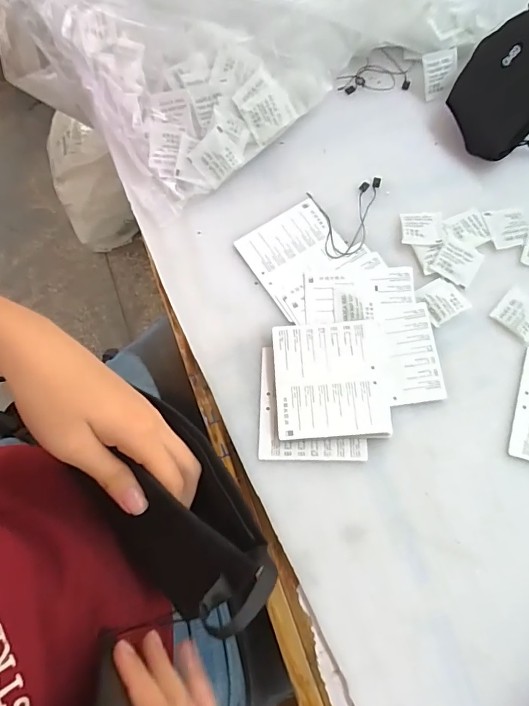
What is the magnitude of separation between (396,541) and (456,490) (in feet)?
0.213

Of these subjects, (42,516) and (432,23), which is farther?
(432,23)

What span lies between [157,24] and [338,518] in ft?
1.572

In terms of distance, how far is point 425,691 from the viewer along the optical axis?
300 mm

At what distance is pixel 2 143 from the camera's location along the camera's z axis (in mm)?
1603

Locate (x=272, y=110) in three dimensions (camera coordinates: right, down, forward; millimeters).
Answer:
(10, -241, 441)

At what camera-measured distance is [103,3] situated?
437 mm

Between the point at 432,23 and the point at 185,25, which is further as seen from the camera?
the point at 432,23

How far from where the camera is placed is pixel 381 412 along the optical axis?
1.169 feet

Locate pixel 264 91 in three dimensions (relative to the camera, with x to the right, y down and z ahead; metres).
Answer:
(0.002, -0.254, 0.432)

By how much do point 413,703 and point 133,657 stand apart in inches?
8.30

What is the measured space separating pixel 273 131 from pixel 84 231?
0.967 meters

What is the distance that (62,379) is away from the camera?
0.249m

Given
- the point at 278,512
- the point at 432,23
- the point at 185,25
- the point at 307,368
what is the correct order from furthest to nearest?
the point at 432,23 > the point at 185,25 > the point at 307,368 > the point at 278,512

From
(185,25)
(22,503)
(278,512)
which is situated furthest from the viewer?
(185,25)

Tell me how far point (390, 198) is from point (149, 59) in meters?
0.267

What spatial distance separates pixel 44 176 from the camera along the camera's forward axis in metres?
1.448

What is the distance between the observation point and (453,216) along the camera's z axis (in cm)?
42.8

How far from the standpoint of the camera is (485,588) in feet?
1.022

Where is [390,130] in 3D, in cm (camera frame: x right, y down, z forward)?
(13.7, -23.8, 46.7)

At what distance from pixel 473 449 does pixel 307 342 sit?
167 millimetres

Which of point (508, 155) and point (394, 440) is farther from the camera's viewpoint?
point (508, 155)

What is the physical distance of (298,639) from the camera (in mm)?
320
